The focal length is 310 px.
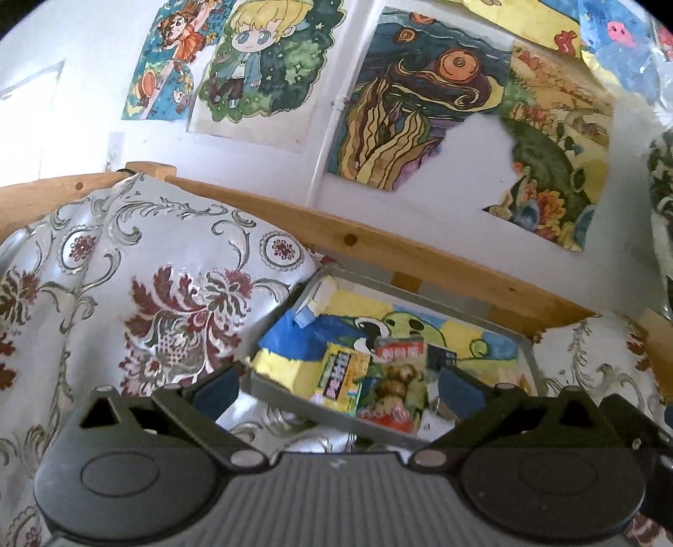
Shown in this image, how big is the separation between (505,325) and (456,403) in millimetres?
452

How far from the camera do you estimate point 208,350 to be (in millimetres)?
305

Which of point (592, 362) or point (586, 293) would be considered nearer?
point (592, 362)

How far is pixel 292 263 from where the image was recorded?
429mm

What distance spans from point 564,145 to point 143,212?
0.717 meters

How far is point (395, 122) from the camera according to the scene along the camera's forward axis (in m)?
0.487

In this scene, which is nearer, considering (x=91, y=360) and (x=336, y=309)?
(x=91, y=360)

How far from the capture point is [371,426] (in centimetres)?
27.3

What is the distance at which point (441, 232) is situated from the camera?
540 millimetres

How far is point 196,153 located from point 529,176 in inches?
26.16

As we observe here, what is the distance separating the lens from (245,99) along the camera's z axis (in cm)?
50.7

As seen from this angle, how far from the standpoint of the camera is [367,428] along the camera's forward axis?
0.277 metres

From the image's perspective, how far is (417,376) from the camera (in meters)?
0.351

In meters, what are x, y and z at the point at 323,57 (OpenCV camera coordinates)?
(-0.029, -0.438, 0.461)

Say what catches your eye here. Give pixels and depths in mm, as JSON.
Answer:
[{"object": "yellow printed packet", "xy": [339, 376], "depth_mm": 337}]

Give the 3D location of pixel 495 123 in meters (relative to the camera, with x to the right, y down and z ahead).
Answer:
(0.284, -0.305, 0.454)

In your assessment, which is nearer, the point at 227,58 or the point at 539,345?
the point at 539,345

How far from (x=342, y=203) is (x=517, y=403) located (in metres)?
0.512
